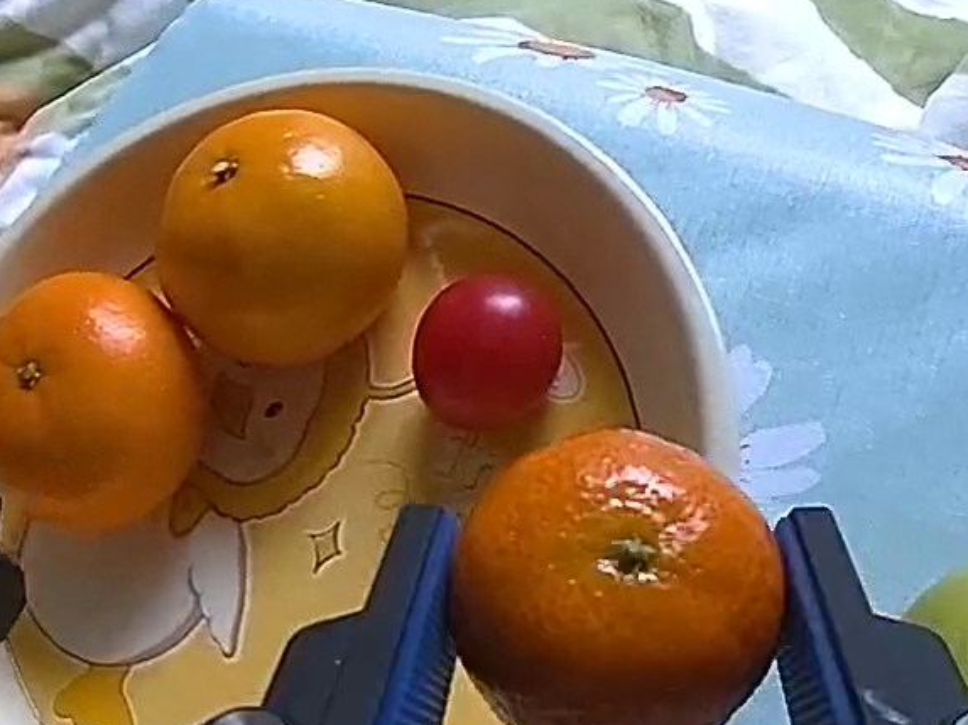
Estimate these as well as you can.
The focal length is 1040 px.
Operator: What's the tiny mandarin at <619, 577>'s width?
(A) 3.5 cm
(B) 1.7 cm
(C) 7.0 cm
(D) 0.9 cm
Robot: (A) 3.5 cm
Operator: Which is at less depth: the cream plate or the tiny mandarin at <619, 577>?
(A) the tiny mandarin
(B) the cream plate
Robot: (A) the tiny mandarin
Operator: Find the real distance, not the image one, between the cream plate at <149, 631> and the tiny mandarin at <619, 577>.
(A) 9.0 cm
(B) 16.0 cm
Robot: (B) 16.0 cm
